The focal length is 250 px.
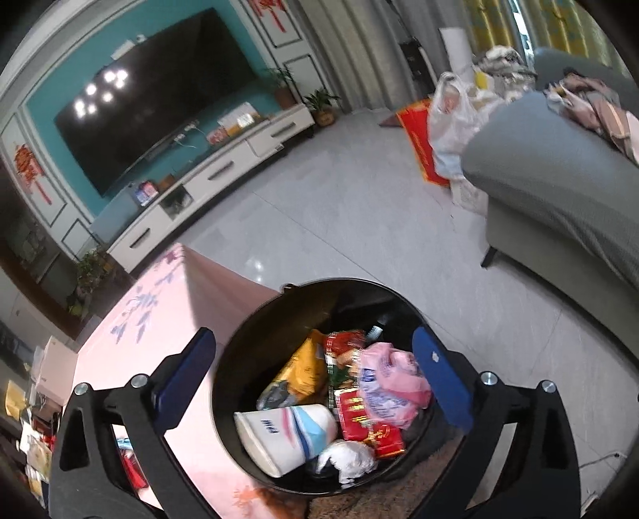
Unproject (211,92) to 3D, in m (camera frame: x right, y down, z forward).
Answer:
(-0.867, -1.367, 1.542)

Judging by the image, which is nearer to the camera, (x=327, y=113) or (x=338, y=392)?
(x=338, y=392)

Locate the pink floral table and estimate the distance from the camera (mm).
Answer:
(168, 319), 350 mm

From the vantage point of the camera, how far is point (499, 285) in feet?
1.794

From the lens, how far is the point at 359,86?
189.4cm

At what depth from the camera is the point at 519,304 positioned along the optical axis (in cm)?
48.3

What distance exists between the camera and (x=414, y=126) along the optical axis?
0.797m

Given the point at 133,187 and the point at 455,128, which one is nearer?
the point at 455,128

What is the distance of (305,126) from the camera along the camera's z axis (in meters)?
1.876

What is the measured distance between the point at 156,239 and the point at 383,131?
188.1cm

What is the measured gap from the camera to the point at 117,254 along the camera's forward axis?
1.461 m

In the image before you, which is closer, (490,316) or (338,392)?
(338,392)

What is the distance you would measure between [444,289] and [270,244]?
30.43 inches

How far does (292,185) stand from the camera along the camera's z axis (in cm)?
146.0

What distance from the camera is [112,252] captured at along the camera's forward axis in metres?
1.429

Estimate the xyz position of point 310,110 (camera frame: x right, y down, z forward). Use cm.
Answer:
(-6.5, -136.6, 197.6)

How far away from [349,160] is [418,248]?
2.803 feet

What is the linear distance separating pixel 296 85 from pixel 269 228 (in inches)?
64.27
